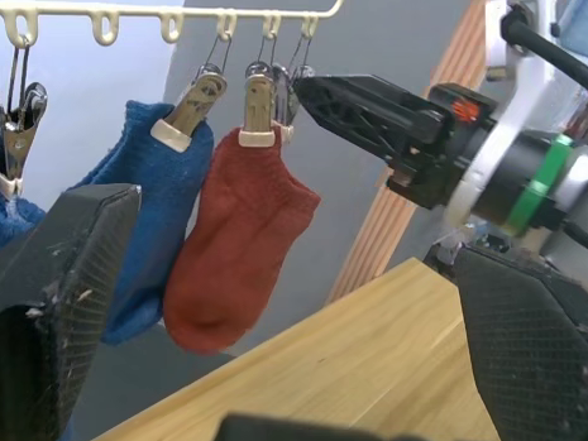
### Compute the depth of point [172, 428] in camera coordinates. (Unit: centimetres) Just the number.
37.5

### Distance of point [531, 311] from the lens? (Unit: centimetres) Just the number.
8.2

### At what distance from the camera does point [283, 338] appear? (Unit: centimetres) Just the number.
48.1

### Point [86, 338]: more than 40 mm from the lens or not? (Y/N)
Y.

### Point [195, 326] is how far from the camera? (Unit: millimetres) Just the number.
343

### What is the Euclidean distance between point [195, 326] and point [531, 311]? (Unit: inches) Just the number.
11.4

